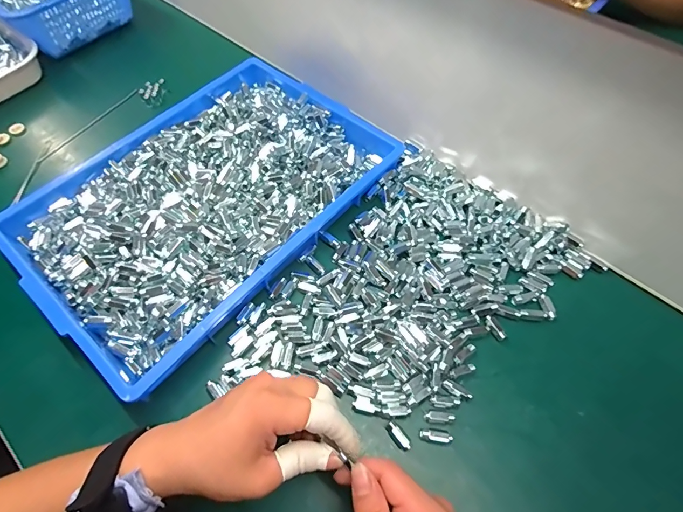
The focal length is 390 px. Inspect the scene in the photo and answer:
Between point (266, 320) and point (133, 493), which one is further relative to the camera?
point (266, 320)

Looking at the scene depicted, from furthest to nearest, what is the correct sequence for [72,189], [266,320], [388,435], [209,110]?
1. [209,110]
2. [72,189]
3. [266,320]
4. [388,435]

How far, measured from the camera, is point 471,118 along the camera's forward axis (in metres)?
0.494

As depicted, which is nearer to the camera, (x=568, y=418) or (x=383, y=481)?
(x=383, y=481)

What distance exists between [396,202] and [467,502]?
0.325 metres

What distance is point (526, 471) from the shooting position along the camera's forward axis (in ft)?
1.213

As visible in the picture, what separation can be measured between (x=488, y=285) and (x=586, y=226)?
133mm

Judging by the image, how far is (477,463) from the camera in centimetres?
37.2

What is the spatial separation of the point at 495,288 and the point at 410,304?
4.04 inches

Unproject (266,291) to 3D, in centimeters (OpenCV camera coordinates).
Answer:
(-8.6, 4.0, 43.0)

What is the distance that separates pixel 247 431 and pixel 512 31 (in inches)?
17.07

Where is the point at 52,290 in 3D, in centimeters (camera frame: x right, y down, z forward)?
(-31.2, 3.7, 39.7)

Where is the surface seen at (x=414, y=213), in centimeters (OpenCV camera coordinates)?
(9.1, -5.4, 49.2)

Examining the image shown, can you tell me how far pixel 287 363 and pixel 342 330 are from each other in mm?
67

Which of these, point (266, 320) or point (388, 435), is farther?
point (266, 320)

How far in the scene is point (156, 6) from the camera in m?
0.702

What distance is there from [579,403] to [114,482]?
15.97 inches

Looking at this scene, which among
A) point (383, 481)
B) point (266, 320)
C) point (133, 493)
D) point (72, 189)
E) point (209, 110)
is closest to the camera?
point (133, 493)

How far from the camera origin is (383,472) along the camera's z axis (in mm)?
291

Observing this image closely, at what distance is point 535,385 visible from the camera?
0.397 m

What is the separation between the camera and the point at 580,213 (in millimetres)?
461

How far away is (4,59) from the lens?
1.949 ft

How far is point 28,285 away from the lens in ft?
1.253
